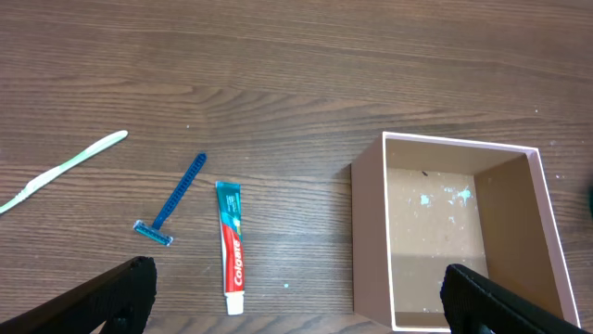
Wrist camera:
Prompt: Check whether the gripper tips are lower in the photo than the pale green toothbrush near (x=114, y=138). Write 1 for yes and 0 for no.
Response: 1

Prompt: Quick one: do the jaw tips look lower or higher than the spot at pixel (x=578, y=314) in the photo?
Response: higher

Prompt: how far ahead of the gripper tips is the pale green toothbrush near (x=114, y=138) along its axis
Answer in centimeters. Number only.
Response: 27.0

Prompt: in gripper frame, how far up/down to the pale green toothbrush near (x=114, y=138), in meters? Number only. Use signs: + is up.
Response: -0.056

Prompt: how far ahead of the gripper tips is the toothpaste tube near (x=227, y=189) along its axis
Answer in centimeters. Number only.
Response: 23.6

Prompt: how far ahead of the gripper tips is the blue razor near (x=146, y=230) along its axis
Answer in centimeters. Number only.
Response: 19.8

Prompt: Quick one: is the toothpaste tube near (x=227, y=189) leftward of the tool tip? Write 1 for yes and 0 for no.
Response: 1

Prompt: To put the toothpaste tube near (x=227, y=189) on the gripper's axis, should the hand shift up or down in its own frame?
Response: down

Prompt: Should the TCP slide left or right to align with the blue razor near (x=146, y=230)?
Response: left

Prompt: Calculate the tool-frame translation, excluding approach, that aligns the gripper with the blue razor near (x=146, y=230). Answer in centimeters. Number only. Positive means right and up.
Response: -16.8, -13.7

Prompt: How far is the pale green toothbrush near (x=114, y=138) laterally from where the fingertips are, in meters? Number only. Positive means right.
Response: -0.222

